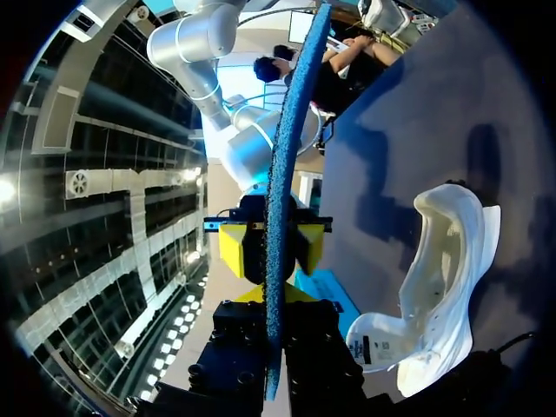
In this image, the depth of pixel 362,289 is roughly 0.414 metres.
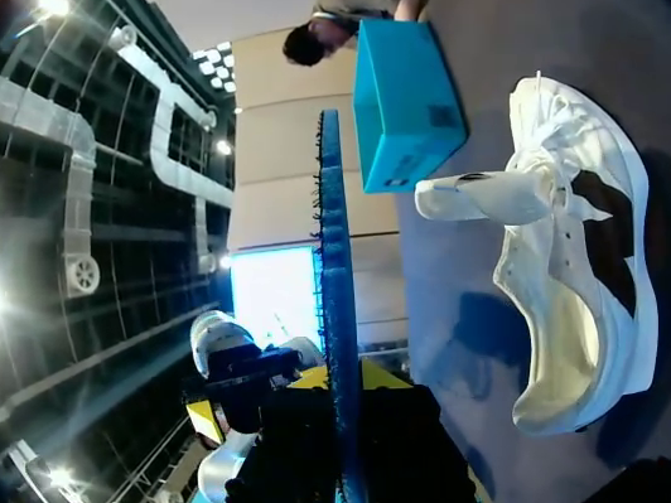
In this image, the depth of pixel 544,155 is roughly 0.125 metres.
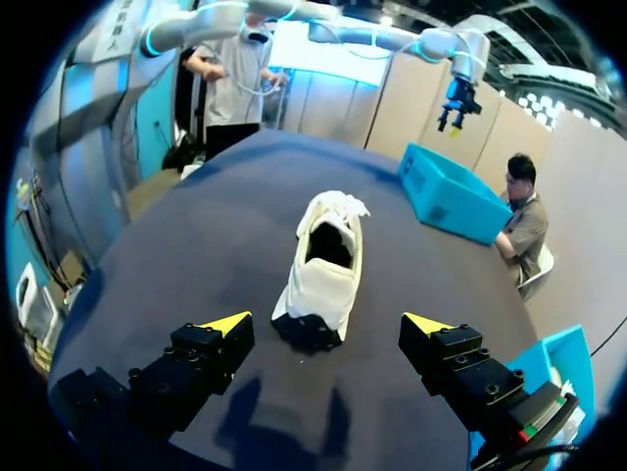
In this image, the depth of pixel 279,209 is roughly 0.415 metres.
